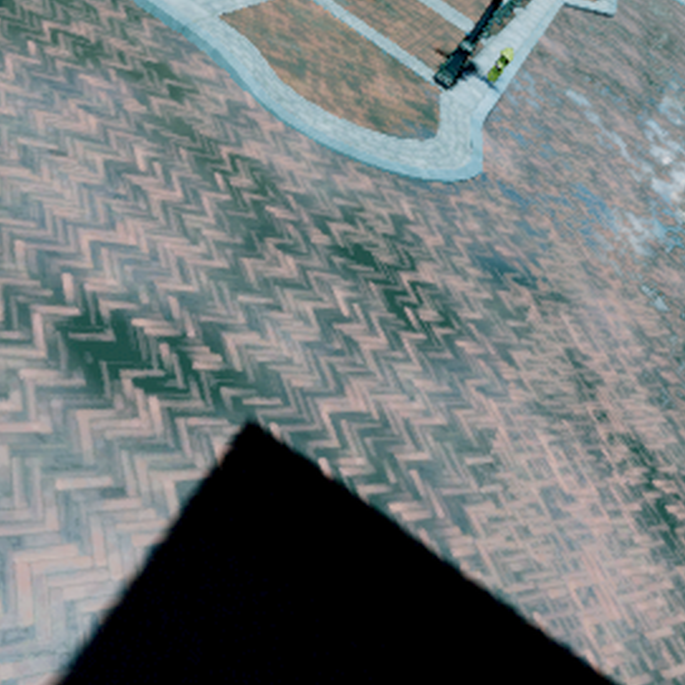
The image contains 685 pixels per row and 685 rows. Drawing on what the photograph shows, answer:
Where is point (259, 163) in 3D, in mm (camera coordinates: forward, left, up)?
(9163, 951, 2086)

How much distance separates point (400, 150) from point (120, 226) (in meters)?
5.11

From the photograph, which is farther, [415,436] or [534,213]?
[534,213]

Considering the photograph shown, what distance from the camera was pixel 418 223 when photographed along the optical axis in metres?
10.1

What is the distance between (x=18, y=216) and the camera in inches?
266

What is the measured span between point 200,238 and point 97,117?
1835mm

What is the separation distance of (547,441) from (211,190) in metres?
4.23

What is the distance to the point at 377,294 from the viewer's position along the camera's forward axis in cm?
855

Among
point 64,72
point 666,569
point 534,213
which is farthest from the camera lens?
point 534,213

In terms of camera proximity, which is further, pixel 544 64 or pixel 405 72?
pixel 544 64

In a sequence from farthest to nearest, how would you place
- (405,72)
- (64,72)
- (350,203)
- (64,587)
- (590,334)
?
(405,72)
(590,334)
(350,203)
(64,72)
(64,587)

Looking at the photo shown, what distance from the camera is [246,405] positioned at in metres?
6.63

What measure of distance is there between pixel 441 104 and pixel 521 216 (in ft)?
8.64

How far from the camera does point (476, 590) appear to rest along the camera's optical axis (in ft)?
21.5

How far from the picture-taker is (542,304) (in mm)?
10216

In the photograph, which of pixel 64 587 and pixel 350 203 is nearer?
pixel 64 587

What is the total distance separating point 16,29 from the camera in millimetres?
8565

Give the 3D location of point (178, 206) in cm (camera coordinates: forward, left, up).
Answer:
(789, 159, 136)

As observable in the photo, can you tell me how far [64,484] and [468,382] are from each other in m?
4.15

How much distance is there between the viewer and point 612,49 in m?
25.4

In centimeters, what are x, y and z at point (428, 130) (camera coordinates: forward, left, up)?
(1230, -136, 336)

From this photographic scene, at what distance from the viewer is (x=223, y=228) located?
8005 mm

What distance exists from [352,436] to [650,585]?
3.05 m
